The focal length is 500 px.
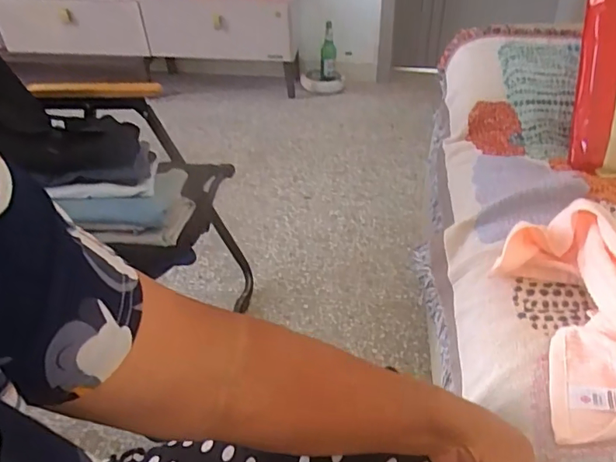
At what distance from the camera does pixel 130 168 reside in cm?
78.0

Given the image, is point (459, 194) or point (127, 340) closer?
point (127, 340)

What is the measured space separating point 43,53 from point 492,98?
2078 millimetres

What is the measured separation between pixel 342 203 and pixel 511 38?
0.757m

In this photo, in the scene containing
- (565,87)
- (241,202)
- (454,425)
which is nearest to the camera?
(454,425)

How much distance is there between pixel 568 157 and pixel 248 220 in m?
0.947

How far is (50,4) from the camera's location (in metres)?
2.253

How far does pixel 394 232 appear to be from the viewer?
1.528 meters

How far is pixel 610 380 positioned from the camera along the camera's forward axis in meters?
0.465

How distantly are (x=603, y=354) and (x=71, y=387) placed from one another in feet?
1.597

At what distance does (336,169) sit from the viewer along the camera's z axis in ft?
6.282

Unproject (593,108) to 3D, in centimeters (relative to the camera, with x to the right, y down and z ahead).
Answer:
(51.4, -21.8, 87.8)

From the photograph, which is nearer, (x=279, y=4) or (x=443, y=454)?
(x=443, y=454)

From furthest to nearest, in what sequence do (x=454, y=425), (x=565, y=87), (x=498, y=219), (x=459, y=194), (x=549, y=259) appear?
(x=565, y=87)
(x=459, y=194)
(x=498, y=219)
(x=549, y=259)
(x=454, y=425)

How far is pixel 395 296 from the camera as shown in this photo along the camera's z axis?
1.262m

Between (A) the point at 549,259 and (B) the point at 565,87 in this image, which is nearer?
(A) the point at 549,259

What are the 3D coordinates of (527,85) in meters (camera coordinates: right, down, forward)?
(0.438, -0.285, 0.992)

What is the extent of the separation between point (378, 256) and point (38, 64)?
72.77 inches

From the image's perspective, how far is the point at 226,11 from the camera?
2.277 meters

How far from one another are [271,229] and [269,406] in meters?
1.215

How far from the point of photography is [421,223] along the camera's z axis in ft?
4.953

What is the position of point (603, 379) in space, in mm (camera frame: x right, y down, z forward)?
(305, 152, 467)

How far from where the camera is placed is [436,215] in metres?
0.897
